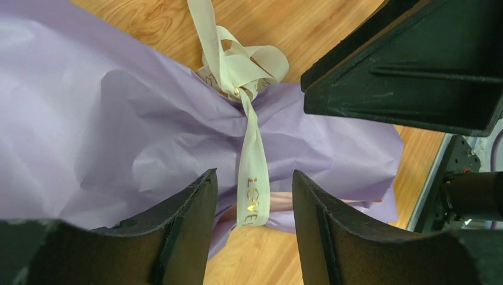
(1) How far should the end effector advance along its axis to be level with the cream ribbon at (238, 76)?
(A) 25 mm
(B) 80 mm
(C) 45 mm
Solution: B
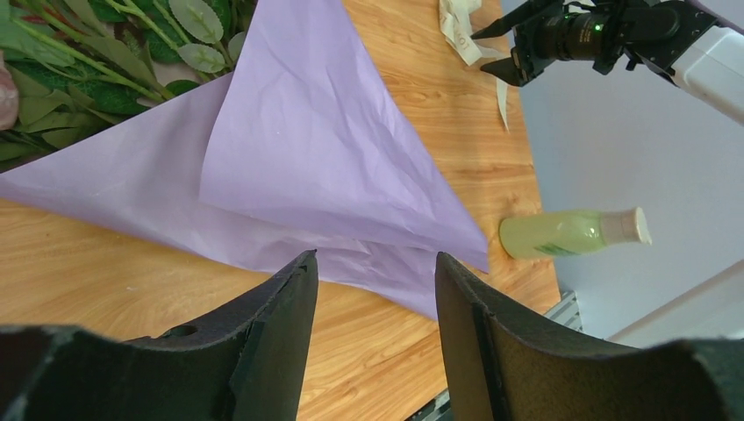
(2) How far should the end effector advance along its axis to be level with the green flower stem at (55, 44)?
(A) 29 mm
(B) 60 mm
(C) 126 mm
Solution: C
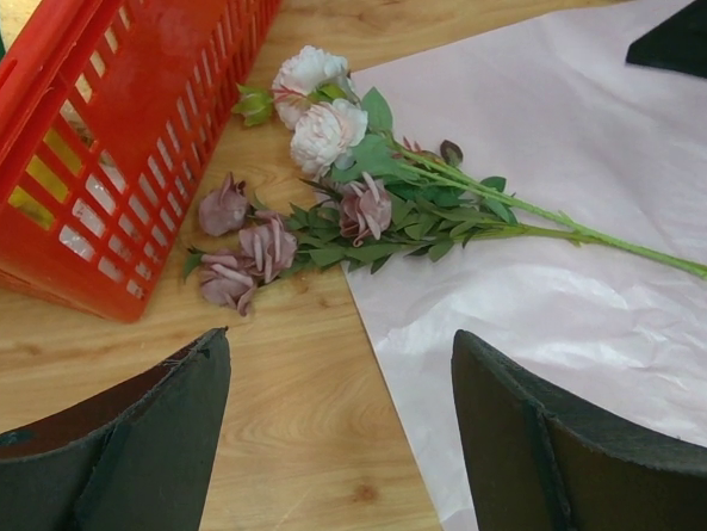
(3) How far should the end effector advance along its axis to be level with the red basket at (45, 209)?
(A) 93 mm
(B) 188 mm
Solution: A
